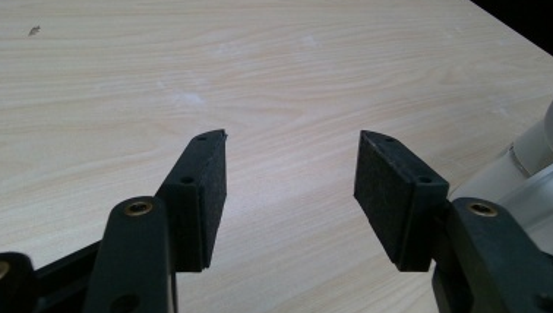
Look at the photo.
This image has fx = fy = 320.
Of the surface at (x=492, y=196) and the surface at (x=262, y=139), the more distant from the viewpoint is the surface at (x=262, y=139).
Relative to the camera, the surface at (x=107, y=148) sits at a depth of 21 centimeters.
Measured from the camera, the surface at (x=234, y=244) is 19 centimeters away.
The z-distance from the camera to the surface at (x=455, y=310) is 7 centimeters.
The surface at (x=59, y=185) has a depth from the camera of 18 centimeters.
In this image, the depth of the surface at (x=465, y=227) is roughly 7 centimeters.
